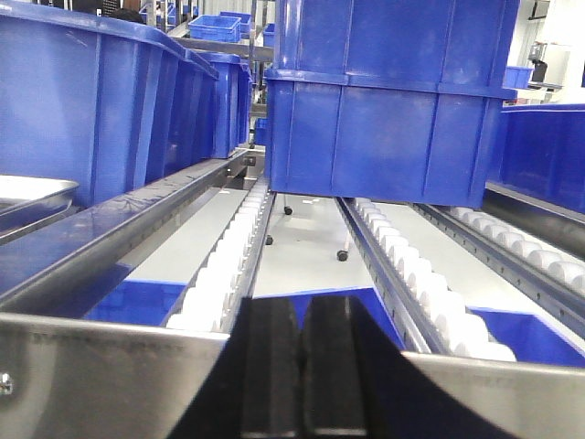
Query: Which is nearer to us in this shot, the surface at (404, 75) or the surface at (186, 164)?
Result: The surface at (404, 75).
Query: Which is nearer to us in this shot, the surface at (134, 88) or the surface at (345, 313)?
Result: The surface at (345, 313).
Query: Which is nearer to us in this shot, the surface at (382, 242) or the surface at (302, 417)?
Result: The surface at (302, 417).
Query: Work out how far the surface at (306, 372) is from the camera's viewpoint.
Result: Approx. 8.2 centimetres.
